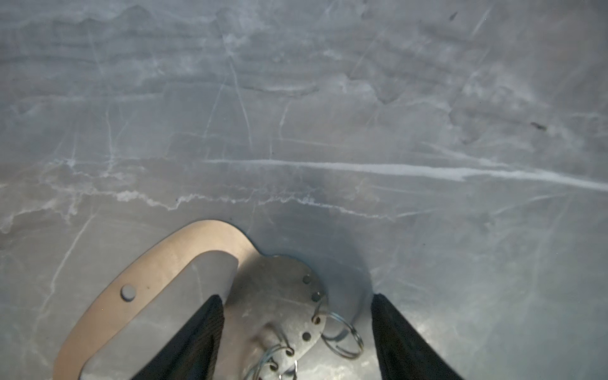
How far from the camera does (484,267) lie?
0.098 metres

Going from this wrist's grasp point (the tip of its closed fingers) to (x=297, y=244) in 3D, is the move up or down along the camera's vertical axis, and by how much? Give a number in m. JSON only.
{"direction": "up", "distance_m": 0.023}

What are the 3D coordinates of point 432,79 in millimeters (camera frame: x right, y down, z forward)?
(64, -46, 100)

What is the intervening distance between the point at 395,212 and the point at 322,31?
3.48 inches

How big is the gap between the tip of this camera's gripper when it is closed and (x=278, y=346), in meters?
0.026

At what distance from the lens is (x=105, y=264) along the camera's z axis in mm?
108

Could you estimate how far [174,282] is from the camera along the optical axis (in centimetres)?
10.6

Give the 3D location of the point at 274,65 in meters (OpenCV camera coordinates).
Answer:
(-0.011, -0.054, 0.104)

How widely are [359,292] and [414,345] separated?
36 millimetres

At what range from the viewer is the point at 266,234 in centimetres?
10.3

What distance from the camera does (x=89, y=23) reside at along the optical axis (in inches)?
4.32

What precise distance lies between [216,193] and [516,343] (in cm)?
15.3

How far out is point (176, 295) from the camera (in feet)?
0.346

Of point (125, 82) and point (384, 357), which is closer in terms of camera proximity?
point (384, 357)

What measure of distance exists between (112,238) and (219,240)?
0.182ft

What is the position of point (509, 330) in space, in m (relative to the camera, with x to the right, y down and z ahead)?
(0.097, 0.063, 0.097)

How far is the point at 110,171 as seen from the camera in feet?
0.355

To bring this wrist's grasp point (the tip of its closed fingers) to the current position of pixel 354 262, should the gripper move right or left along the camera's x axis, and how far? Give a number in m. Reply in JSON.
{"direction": "right", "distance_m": 0.029}

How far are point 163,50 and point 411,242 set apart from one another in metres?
0.150

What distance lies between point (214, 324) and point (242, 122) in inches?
3.28

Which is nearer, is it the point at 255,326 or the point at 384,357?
the point at 384,357

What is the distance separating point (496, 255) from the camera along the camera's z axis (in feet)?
0.320

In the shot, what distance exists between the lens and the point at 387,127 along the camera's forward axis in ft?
0.332

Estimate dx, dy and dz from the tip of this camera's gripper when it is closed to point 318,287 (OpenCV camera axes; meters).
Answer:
(0.012, -0.004, 0.007)
